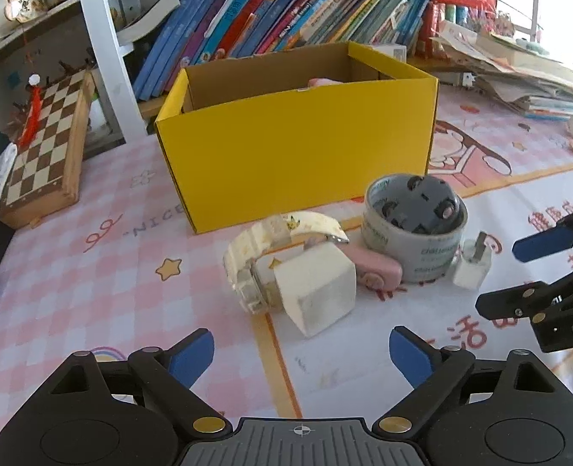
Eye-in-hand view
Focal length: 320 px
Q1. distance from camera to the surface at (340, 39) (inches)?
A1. 21.7 in

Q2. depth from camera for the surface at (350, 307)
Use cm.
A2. 20.5 cm

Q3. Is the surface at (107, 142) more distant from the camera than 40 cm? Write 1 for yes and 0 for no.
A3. 1

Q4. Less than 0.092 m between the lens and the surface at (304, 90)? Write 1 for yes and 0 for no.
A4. 0

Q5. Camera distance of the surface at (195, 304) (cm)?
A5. 23.4 cm

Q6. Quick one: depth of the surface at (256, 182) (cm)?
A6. 26.8 cm

